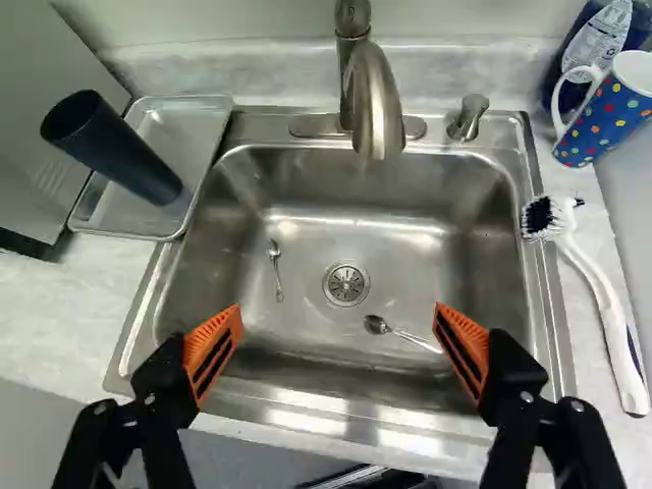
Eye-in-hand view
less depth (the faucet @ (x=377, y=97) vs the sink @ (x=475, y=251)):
faucet
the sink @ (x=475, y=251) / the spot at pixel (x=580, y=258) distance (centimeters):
16.1
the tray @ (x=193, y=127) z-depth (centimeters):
50.6
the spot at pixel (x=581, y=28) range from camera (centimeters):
31.6
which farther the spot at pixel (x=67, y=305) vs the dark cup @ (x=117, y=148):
spot at pixel (x=67, y=305)
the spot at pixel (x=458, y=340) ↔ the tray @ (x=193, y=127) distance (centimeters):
60.7
